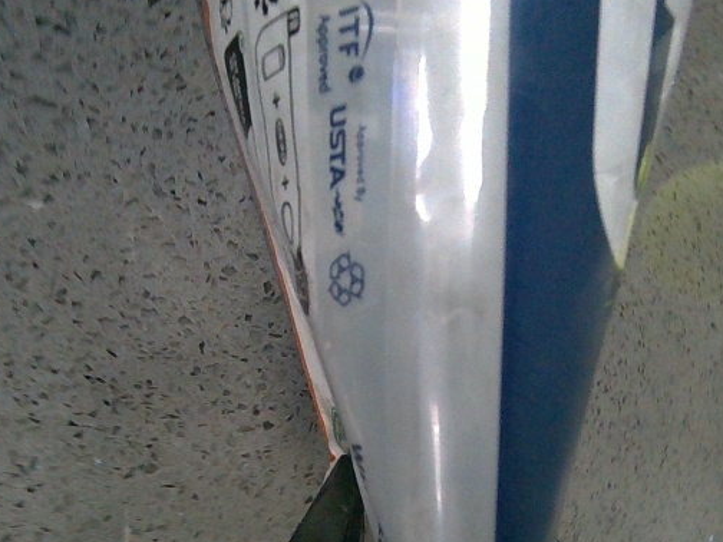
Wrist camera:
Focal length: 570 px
Quick one: lateral offset from the jaws to the can near (462, 356), in mm?
3 to the right
Which way, up or down in its own camera frame, should the end effector shift to point directly at the can near (462, 356)?
up
